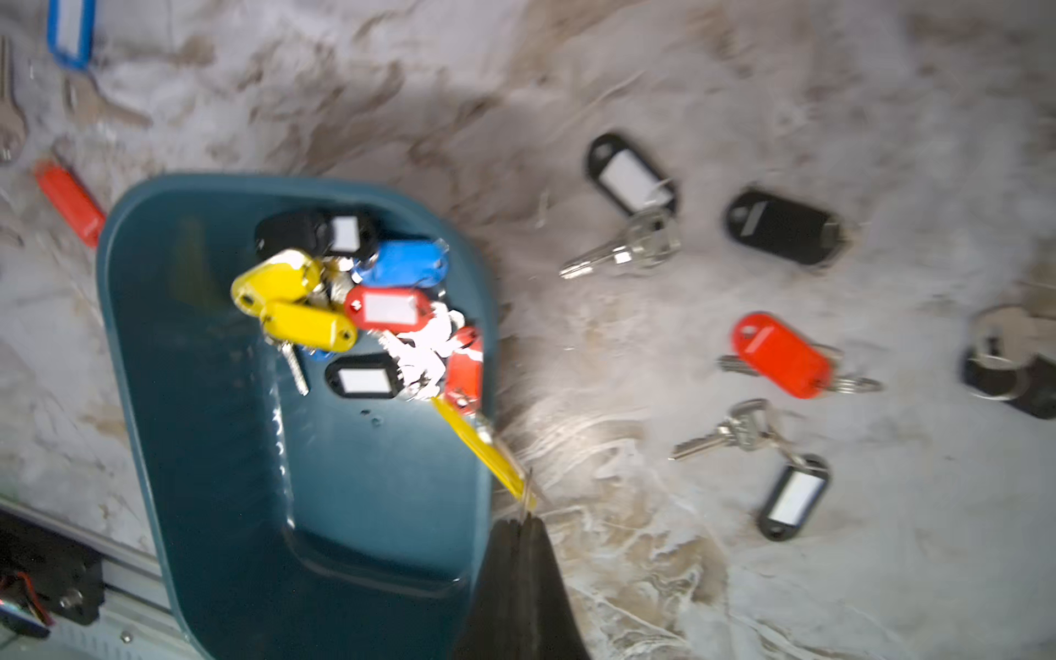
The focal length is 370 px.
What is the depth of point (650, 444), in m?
0.199
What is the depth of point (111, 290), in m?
0.149
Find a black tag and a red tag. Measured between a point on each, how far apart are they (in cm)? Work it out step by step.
Black tag: pixel (801, 487), depth ≈ 18.9 cm
Red tag: pixel (768, 345), depth ≈ 17.5 cm
Offset across the image ≈ 7.3 cm
Depth offset = 18.9 - 17.5 = 1.4 cm
Distance = √(offset across the image² + depth offset²) = √(7.3² + 1.4²) = 7.4 cm
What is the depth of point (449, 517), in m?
0.226
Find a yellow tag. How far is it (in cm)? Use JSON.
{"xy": [284, 278], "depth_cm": 18.5}
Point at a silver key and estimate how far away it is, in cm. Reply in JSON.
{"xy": [647, 243], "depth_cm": 17.2}
